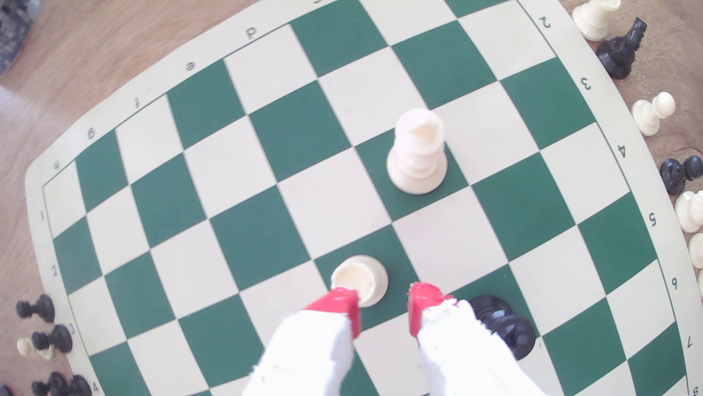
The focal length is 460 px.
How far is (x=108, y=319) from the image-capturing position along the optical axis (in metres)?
0.19

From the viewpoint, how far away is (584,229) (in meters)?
0.18

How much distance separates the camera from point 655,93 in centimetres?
19.0

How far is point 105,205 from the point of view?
20.3cm

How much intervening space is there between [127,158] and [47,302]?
0.344ft

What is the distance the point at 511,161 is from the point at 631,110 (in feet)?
0.25

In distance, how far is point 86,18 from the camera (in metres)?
0.23

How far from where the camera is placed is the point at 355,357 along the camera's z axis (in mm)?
183

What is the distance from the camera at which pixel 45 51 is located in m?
0.23

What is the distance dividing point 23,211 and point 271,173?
0.19 m

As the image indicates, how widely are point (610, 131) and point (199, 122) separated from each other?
201 mm

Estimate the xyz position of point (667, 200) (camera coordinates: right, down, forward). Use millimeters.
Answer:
(152, -3, 181)

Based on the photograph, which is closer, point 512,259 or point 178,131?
point 512,259

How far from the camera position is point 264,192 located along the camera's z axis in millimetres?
196

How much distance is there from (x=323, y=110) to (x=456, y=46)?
2.74 inches

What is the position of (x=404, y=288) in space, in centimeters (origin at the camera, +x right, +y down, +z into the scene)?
(1.5, 3.4, 18.6)

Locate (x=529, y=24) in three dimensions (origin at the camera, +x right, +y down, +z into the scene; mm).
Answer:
(81, -92, 198)

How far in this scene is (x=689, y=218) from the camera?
0.17 metres

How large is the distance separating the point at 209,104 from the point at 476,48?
131 mm
